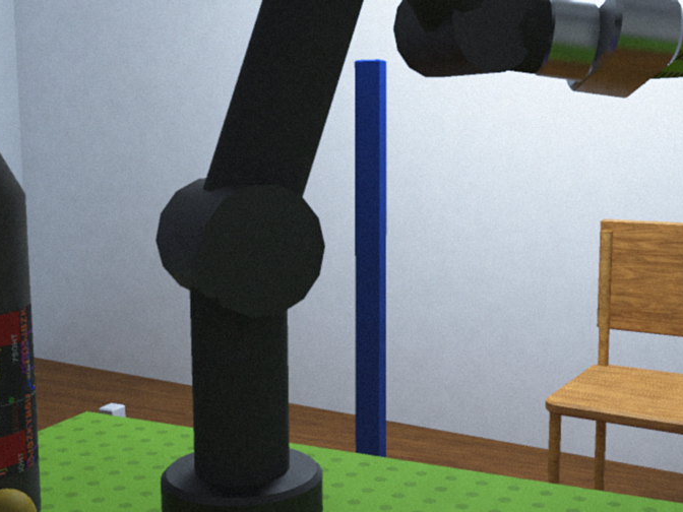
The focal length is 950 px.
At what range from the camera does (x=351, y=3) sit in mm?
646

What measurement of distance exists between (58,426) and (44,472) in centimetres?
12.4

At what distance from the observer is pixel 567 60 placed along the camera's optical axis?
2.707 ft

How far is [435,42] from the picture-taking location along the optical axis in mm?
813

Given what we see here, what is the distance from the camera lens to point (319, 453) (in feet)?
2.68

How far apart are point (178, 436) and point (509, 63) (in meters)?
0.44

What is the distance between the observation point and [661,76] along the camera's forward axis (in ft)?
2.92

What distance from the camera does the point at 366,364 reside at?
2.33 m

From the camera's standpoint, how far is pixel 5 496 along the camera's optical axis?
24.65 inches

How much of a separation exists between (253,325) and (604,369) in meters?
2.01

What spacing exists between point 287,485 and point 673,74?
52.5 centimetres

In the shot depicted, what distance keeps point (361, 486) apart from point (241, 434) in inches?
5.54

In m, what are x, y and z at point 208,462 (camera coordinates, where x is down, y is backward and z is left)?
(0.143, -0.655, 0.091)

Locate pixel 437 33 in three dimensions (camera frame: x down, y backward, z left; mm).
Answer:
(-189, -806, -82)

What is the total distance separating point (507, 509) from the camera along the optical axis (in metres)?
0.70

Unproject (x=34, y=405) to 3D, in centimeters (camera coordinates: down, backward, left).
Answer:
(10.8, -68.2, 22.1)

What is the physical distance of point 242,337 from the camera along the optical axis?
63.7 cm
